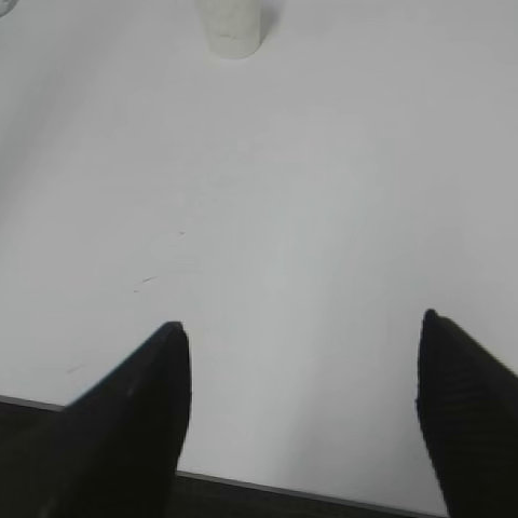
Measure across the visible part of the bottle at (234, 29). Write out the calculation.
Actual size ≈ 5.3 cm
Opposite edges: (205, 29), (259, 29)
Size in the image = 259 − 205 = 54 px
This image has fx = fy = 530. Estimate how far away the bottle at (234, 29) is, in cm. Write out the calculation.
Distance = focal length × actual size / size in the image = 530 × 5.3 / 54 = 52.0 cm
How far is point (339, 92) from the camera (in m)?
0.506
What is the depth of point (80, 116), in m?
0.489
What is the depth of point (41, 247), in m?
0.406
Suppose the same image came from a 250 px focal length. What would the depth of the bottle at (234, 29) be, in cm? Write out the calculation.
Distance = focal length × actual size / size in the image = 250 × 5.3 / 54 = 24.5 cm
